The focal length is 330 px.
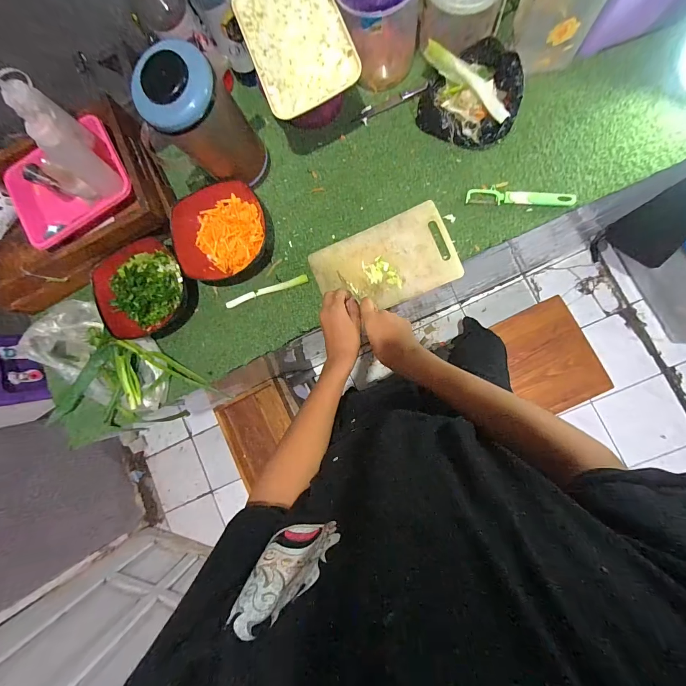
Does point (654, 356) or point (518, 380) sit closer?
point (518, 380)

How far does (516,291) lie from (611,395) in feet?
2.157

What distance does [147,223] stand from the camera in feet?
2.021

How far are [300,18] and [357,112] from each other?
0.168 meters

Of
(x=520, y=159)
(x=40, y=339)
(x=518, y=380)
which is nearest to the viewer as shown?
(x=520, y=159)

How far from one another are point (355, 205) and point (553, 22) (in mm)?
379

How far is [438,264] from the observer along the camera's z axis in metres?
0.578

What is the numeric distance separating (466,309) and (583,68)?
1.062 meters

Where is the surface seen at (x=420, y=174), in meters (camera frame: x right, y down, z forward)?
(0.142, -0.308, 0.605)

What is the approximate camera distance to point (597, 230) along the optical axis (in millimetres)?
1368

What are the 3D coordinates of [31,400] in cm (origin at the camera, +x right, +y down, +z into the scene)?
(-121.0, 22.5, 128.8)

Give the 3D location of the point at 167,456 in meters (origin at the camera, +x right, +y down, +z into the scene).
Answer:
(-0.966, 0.624, 1.820)

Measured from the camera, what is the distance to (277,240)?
650 mm

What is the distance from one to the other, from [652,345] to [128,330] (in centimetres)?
194.4

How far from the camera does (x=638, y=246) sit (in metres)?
1.307

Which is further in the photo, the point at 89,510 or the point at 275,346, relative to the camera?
the point at 89,510

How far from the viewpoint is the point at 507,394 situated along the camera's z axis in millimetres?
404

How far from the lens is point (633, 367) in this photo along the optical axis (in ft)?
4.844

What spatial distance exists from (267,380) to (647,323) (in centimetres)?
163.0

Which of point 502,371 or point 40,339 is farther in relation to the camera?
point 502,371

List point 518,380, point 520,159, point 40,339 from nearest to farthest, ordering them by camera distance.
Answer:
point 520,159 → point 40,339 → point 518,380

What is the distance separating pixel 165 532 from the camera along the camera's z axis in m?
1.784

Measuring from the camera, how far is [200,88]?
1.523 ft
